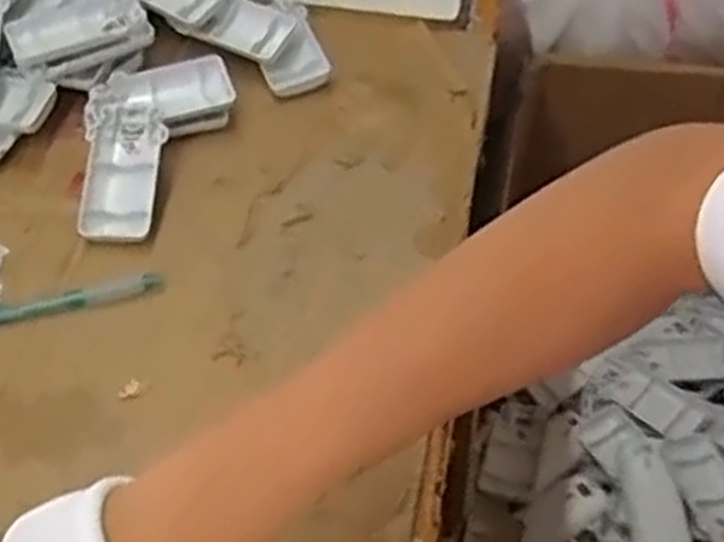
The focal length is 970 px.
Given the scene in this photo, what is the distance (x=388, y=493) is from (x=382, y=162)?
0.757 feet

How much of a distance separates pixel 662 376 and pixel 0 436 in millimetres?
567

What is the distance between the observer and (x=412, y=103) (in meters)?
0.671

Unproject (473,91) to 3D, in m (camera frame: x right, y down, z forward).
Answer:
(0.076, -0.125, 0.674)

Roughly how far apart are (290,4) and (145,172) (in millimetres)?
202

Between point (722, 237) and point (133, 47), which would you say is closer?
point (722, 237)

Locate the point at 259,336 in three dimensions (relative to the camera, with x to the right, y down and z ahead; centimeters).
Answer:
(-6.0, 3.7, 55.3)

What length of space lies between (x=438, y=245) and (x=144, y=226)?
0.181m

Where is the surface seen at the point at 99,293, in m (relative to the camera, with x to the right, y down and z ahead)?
(-0.154, 0.013, 0.554)

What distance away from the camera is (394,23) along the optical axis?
0.714 m

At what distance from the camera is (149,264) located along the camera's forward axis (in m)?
0.568

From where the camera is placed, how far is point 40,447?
1.647ft

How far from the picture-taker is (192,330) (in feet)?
1.802

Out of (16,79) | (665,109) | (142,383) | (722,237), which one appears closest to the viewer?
(722,237)

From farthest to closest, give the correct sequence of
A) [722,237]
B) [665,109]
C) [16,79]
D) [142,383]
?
[665,109] → [16,79] → [142,383] → [722,237]

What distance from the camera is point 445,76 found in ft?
2.234

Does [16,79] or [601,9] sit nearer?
[16,79]

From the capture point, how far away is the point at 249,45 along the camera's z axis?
67.3cm

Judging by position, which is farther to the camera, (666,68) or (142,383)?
(666,68)

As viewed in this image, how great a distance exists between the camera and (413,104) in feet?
2.199

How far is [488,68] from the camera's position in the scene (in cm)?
69.3

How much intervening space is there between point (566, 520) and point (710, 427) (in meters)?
0.147

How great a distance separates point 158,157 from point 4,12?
0.161 m
